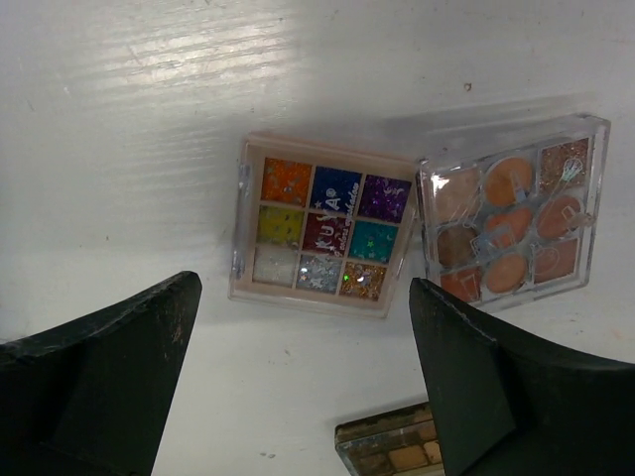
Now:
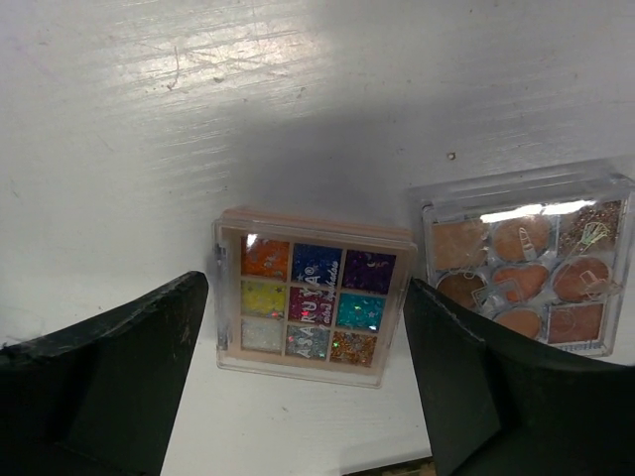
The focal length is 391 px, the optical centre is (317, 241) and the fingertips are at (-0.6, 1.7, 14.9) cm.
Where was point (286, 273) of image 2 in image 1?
[305, 198]
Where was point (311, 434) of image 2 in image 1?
[311, 377]
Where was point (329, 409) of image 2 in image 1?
[333, 348]
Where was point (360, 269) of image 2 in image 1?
[377, 195]
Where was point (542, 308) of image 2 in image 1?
[528, 250]
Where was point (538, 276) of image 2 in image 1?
[524, 218]
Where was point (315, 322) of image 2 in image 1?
[329, 250]
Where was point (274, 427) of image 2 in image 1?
[275, 369]
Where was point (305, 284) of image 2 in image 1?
[323, 211]
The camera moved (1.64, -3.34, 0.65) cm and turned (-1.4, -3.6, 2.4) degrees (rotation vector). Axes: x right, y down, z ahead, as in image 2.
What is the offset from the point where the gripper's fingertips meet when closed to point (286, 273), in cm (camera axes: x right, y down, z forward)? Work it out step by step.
Same point in image 1: (305, 198)
Lens distortion: small
Corrected for the turn = (305, 198) rotated by (1.4, 3.6, -2.4) degrees = (328, 188)
Disparity in y = 188 - 273 = -85 px
Pixels from centre = 188 - 241 = -53 px
Depth = (focal length * move down - pixels from centre * move ahead) / disparity = (391 * (-3.34) - (-53) * 0.65) / (-85) = (-1305.94 - (-34.45)) / (-85) = -1271.49 / (-85) = 15.0 cm
Right of the camera = (x - centre x) * depth / focal length = (286 - 317) * 15.0 / 391 = -1.2 cm
Down from the camera = (y - centre y) * depth / focal length = (273 - 241) * 15.0 / 391 = 1.2 cm
Offset = (right, down, depth) - fingertips = (-1.2, 1.2, 15.0) - (-0.6, 1.7, 14.9) = (-0.6, -0.5, 0.1) cm
If I closed now, would that point be between the fingertips? yes
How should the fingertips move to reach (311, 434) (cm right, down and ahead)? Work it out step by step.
Same point in image 1: (311, 377)
Lens distortion: small
Corrected for the turn = (311, 377) rotated by (1.4, 3.6, -2.4) degrees = (341, 366)
Disparity in y = 366 - 434 = -68 px
Pixels from centre = 366 - 241 = 125 px
Depth = (focal length * move down - pixels from centre * move ahead) / disparity = (391 * (-3.34) - 125 * 0.65) / (-68) = (-1305.94 - 81.25) / (-68) = -1387.19 / (-68) = 20.4 cm
Right of the camera = (x - centre x) * depth / focal length = (311 - 317) * 20.4 / 391 = -0.3 cm
Down from the camera = (y - centre y) * depth / focal length = (434 - 241) * 20.4 / 391 = 10.1 cm
Offset = (right, down, depth) - fingertips = (-0.3, 10.1, 20.4) - (-0.6, 1.7, 14.9) = (0.3, 8.4, 5.5) cm
If I closed now, would that point be between the fingertips? no
